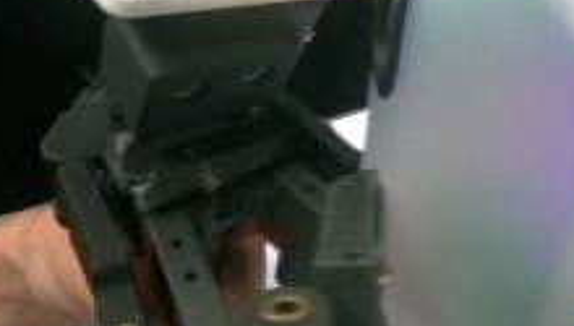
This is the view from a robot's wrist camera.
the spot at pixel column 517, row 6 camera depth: 6.7 cm
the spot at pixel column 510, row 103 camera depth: 7.0 cm
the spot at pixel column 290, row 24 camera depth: 16.2 cm
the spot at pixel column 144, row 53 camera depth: 14.5 cm
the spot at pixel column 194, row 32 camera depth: 15.0 cm
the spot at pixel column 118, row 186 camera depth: 16.0 cm
